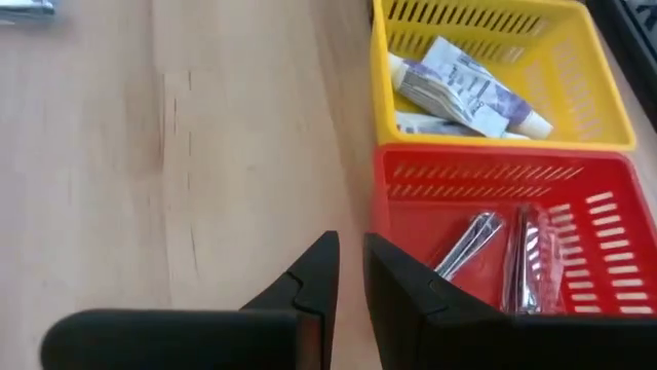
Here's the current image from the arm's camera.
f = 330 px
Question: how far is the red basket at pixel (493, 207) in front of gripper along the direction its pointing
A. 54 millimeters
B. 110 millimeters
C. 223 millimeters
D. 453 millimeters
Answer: B.

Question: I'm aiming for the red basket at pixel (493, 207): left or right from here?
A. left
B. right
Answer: B.

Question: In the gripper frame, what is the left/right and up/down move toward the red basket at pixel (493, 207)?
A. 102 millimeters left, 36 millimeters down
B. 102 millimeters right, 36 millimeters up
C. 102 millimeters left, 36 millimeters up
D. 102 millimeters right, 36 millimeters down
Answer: D.

